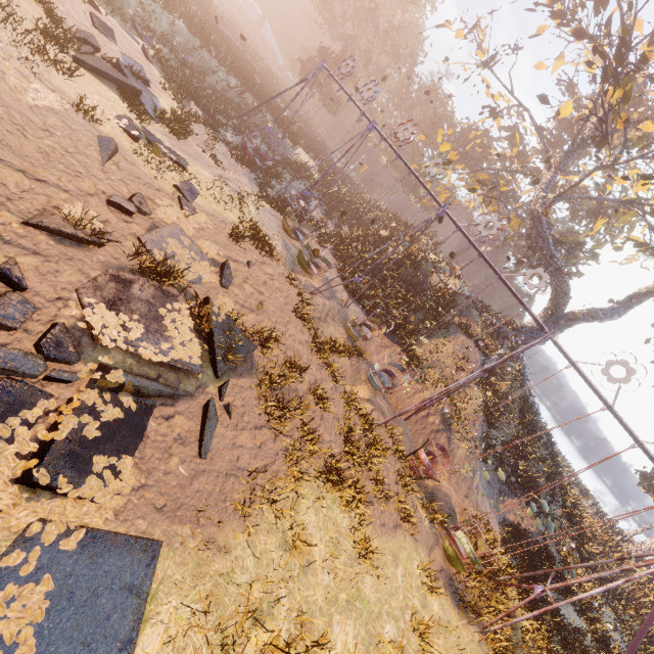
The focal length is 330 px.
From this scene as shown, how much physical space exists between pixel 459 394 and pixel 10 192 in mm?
18370

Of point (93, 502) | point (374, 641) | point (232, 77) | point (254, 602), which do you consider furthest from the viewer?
point (232, 77)

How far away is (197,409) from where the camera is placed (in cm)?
621

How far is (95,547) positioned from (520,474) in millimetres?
21237

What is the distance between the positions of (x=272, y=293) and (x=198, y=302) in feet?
11.9

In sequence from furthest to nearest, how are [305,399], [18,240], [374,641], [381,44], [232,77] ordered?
[381,44] → [232,77] → [305,399] → [374,641] → [18,240]

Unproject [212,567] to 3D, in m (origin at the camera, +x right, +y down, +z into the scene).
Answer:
(-1.64, 3.43, 4.66)

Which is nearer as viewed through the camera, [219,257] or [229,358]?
[229,358]

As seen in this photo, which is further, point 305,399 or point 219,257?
point 219,257

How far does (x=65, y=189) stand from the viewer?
22.7ft

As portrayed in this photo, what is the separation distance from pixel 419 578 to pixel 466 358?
13.2 meters

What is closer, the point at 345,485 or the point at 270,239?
the point at 345,485

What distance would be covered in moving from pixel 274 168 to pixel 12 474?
21351 millimetres

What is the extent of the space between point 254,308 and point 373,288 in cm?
1153

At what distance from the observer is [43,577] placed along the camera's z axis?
3.47m

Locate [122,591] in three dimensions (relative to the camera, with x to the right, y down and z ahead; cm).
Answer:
(-243, 314, 388)

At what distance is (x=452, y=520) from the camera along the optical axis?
1226 centimetres

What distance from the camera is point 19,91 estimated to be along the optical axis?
743cm

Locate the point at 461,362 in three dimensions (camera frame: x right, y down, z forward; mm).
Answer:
(7808, 2048, 19000)

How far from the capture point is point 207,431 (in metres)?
6.00

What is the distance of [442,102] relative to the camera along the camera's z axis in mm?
54156

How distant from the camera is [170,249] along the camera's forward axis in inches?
323

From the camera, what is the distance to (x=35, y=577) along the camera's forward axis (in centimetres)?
344
